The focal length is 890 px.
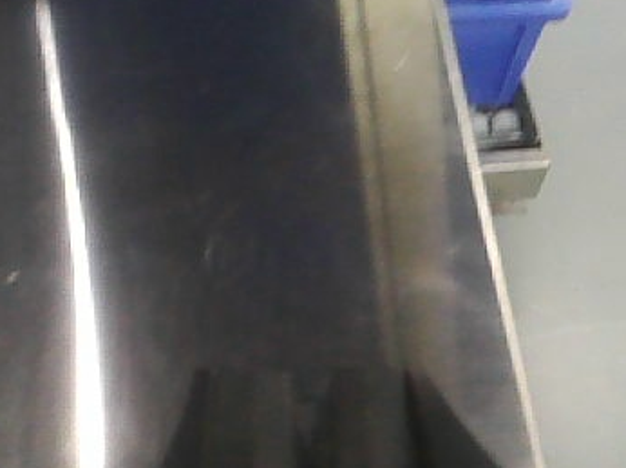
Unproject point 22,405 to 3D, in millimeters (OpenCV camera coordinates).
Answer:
(-90, 53, 281)

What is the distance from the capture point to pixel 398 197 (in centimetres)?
31.2

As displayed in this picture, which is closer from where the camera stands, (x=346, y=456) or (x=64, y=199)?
(x=346, y=456)

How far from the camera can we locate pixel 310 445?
0.099 metres

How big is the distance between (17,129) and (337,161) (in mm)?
126

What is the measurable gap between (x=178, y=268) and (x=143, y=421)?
0.176 feet

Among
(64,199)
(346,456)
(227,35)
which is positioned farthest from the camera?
(227,35)

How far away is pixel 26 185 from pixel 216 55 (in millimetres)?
89

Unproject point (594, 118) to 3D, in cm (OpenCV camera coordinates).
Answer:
(40.6, -16.8, 129.1)

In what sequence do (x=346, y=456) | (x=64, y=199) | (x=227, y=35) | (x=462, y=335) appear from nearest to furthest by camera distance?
(x=346, y=456)
(x=462, y=335)
(x=64, y=199)
(x=227, y=35)

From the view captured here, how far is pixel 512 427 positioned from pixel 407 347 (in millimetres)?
39

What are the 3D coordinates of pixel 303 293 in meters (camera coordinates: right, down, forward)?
(-0.003, 0.020, 0.296)

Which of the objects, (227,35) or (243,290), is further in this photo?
(227,35)

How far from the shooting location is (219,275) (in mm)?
302

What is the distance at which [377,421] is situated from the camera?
113mm

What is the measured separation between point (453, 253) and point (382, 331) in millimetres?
36

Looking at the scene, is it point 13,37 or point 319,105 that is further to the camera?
point 13,37

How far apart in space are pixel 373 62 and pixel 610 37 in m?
1.134

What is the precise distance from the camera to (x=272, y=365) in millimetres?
284

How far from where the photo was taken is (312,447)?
9.9 centimetres

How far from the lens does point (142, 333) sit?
29.2cm

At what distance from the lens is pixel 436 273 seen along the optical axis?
11.51 inches

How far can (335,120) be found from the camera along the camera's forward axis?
33.1cm
